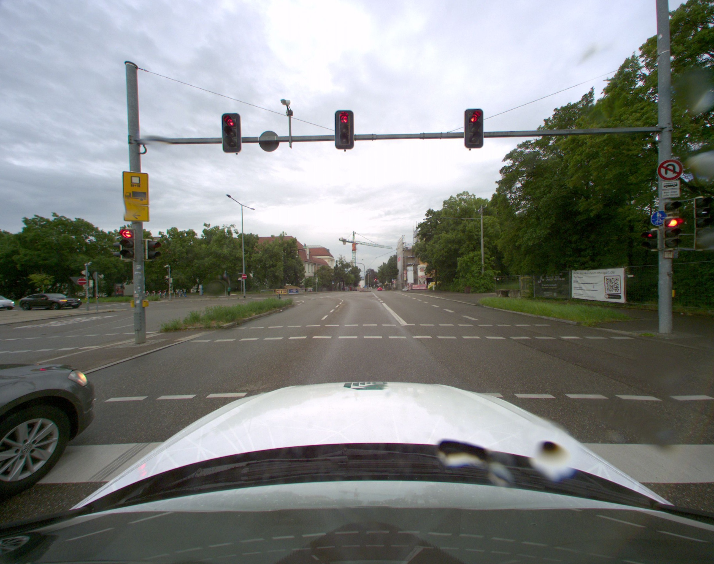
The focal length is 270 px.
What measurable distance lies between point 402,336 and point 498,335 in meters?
2.83

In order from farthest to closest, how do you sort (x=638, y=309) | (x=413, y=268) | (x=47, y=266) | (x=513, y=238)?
(x=413, y=268) → (x=47, y=266) → (x=513, y=238) → (x=638, y=309)

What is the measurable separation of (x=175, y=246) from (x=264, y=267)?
16243mm

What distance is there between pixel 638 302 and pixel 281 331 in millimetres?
17130

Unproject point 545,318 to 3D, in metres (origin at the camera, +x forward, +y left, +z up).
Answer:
(11.21, -7.71, -1.56)

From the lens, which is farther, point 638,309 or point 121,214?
point 638,309

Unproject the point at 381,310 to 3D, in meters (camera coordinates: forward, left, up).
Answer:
(14.83, -1.09, -1.64)

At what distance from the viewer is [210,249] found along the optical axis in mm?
49402

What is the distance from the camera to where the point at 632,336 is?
7.53m

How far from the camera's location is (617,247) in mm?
18555

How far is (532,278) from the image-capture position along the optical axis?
67.5 ft

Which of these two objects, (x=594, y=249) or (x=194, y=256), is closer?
(x=594, y=249)

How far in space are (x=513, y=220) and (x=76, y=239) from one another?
59.5 meters

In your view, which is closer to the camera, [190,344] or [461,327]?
[190,344]

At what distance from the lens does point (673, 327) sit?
822cm

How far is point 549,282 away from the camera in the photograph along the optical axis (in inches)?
739

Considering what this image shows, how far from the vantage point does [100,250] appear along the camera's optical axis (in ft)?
153

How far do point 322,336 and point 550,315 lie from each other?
31.9 ft

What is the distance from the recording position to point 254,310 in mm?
13625

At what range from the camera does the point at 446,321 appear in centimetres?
1055

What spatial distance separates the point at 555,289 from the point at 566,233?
4.24 metres

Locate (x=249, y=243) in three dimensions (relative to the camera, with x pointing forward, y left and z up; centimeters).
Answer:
(5841, 2456, 787)

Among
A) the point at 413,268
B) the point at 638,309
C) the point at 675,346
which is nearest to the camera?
the point at 675,346
